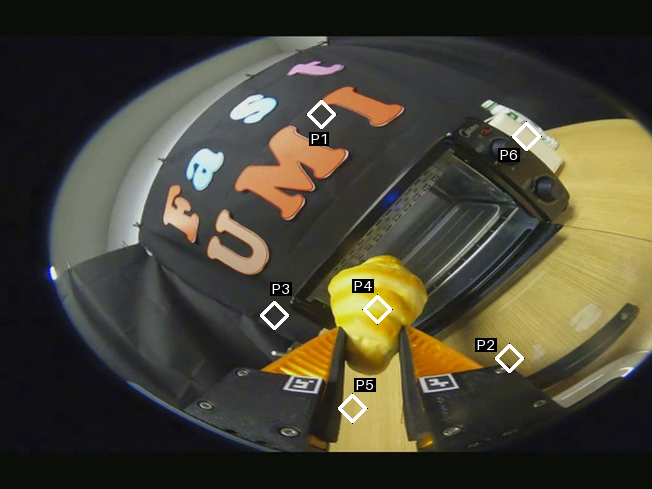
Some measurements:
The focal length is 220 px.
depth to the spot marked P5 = 10.4 inches
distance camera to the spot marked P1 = 26.2 inches
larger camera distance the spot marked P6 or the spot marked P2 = the spot marked P6
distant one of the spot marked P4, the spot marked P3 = the spot marked P3
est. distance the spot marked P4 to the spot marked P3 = 37.4 inches
